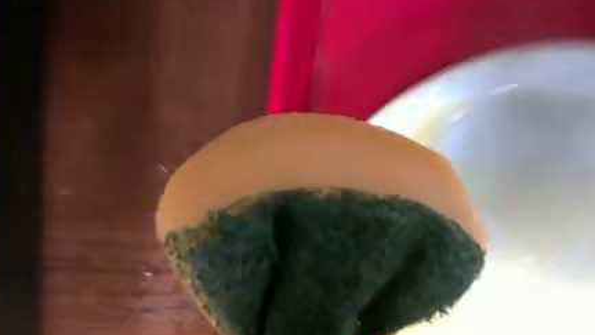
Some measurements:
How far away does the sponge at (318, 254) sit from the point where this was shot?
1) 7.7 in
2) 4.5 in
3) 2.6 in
3
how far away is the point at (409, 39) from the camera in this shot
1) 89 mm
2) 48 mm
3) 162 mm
3
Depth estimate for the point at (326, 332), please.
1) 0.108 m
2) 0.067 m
2
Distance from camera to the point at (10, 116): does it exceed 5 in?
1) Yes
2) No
1
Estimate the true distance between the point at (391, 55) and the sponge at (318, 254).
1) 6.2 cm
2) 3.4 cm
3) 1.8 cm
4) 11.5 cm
4
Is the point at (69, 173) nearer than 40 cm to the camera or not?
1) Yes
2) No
1
